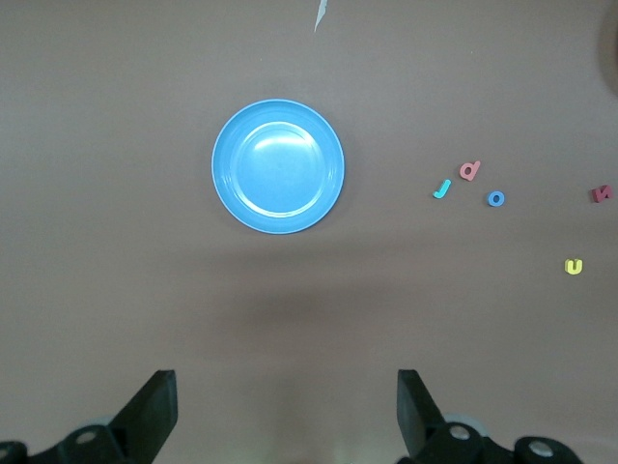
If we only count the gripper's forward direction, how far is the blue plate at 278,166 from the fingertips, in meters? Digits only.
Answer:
0.424
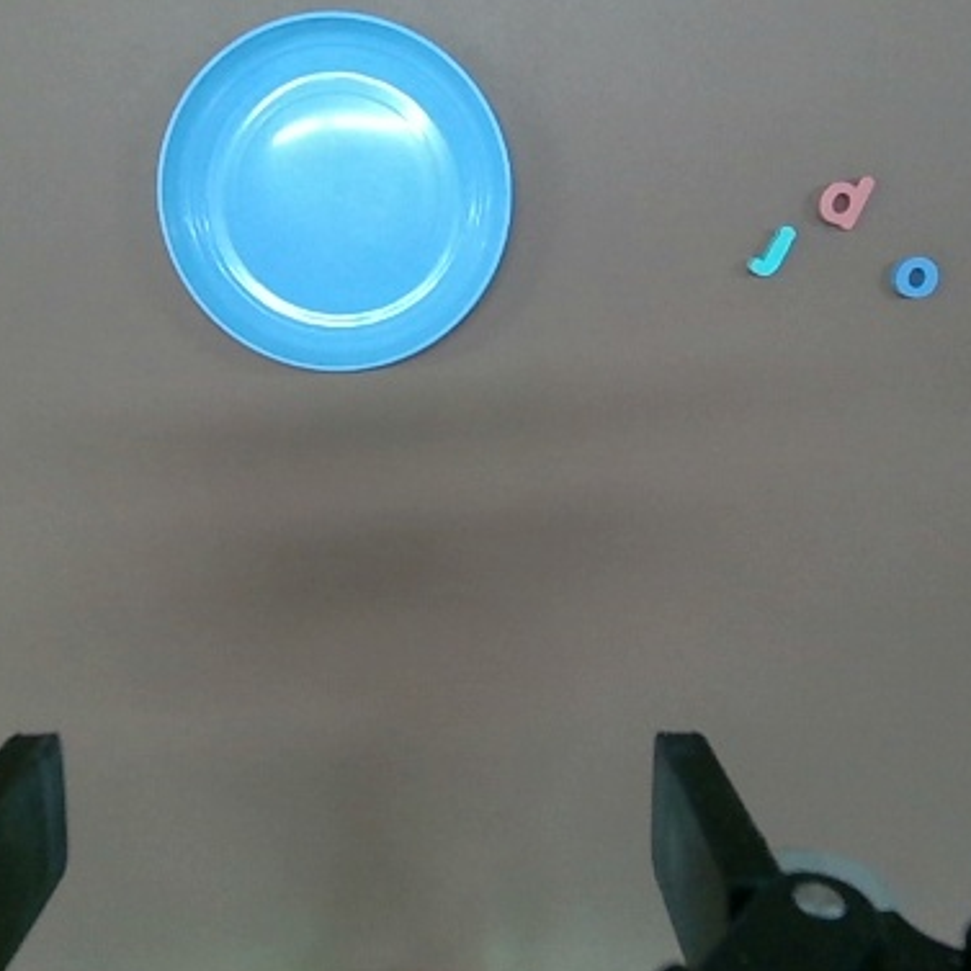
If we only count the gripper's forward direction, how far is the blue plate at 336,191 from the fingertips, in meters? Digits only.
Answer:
0.424
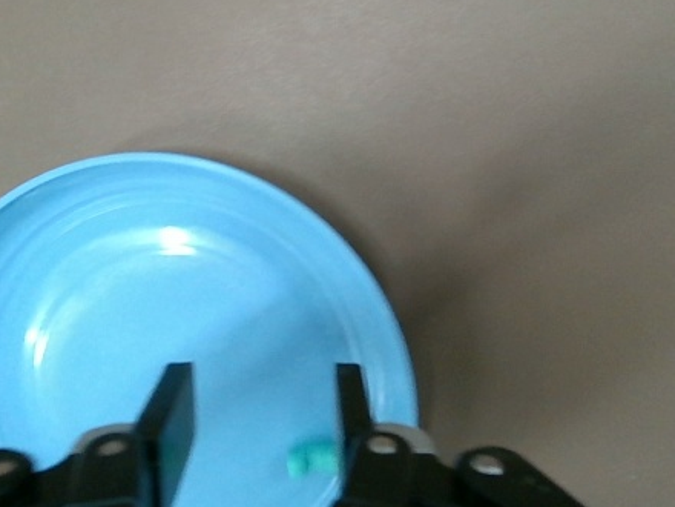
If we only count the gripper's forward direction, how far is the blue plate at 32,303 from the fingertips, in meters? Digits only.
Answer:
0.078
